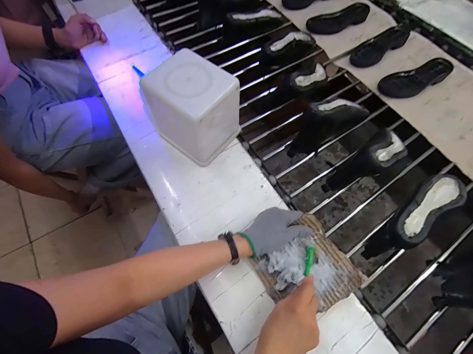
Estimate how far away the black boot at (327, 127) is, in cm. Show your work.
Edge pixels: (287, 153), (362, 106)
Actual size ≈ 22.2 cm
Size in pixels = √((362 − 287)² + (153 − 106)²) = 89 px
Focal length ≈ 230 px
Depth = focal length × actual size ÷ size in pixels = 230 × 22.2 ÷ 89 = 57.4 cm
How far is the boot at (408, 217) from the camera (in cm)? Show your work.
Edge pixels: (367, 259), (456, 177)
Actual size ≈ 27.4 cm
Size in pixels = √((456 − 367)² + (259 − 177)²) = 121 px
Depth = focal length × actual size ÷ size in pixels = 230 × 27.4 ÷ 121 = 52.1 cm
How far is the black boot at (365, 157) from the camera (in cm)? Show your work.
Edge pixels: (322, 190), (399, 138)
Actual size ≈ 21.4 cm
Size in pixels = √((399 − 322)² + (190 − 138)²) = 93 px
Depth = focal length × actual size ÷ size in pixels = 230 × 21.4 ÷ 93 = 52.9 cm
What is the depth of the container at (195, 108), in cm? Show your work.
Edge pixels: (157, 66), (232, 141)
Actual size ≈ 22.3 cm
Size in pixels = √((232 − 157)² + (141 − 66)²) = 106 px
Depth = focal length × actual size ÷ size in pixels = 230 × 22.3 ÷ 106 = 48.4 cm
